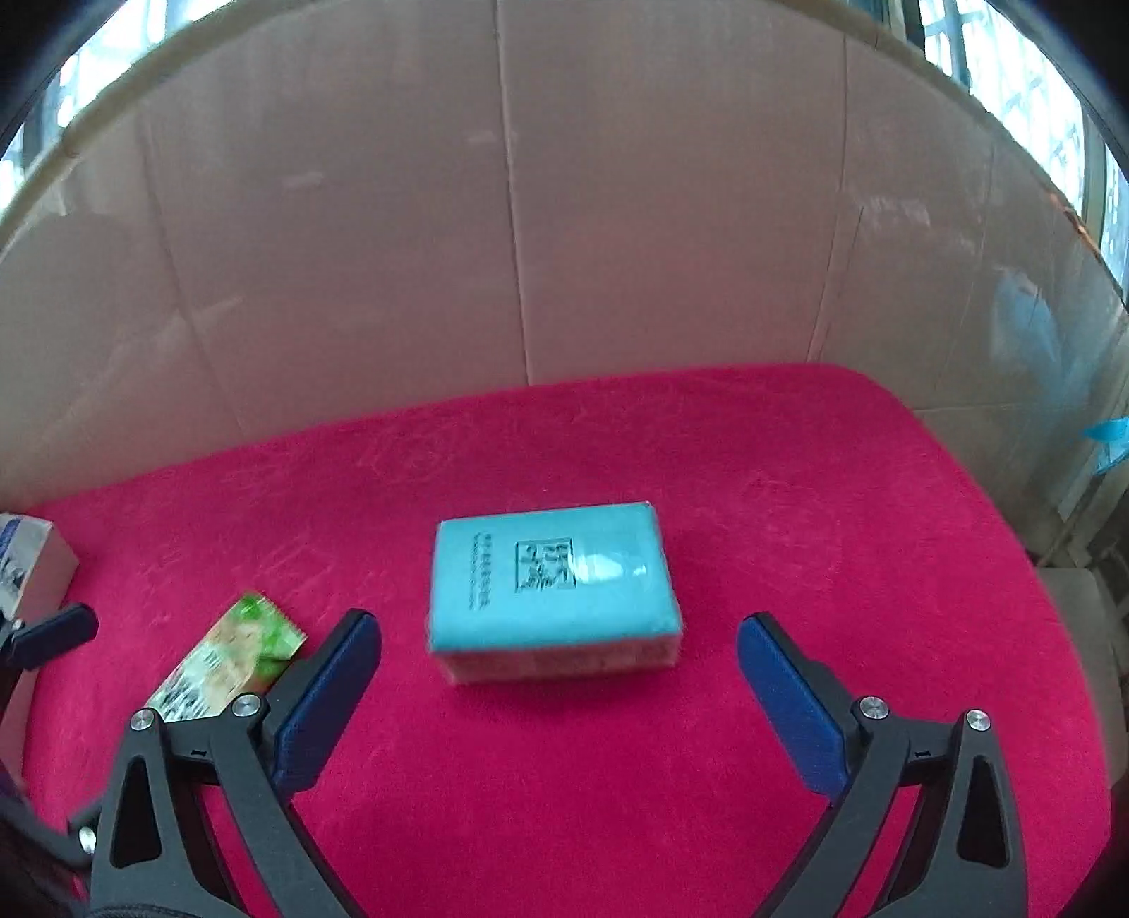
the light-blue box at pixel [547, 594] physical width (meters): 0.077
